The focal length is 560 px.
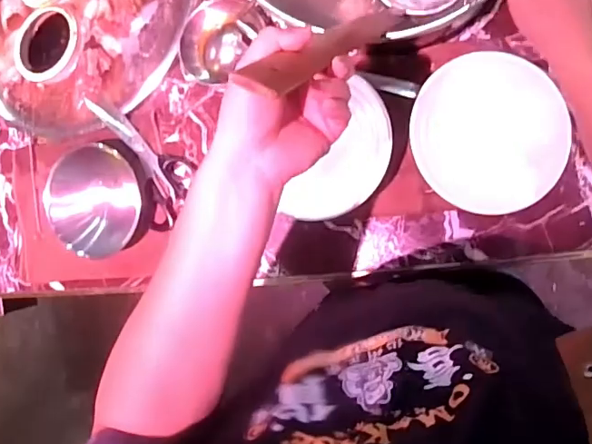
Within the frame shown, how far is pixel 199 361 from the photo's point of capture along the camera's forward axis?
0.392 m

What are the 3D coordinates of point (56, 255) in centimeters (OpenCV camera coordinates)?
(-35.7, 5.0, 77.9)

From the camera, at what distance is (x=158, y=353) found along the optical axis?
1.286ft

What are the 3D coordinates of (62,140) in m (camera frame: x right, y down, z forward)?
(-0.350, -0.121, 0.777)

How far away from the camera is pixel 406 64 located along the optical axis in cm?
64.3

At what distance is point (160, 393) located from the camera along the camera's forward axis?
386 millimetres

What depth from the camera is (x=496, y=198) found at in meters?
0.565

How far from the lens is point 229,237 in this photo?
39.6 centimetres

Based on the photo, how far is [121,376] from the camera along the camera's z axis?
39.7 cm

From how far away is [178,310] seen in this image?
39.5 centimetres

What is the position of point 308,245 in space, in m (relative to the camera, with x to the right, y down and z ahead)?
(0.015, 0.029, 0.690)

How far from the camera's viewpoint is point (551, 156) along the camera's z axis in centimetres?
55.0
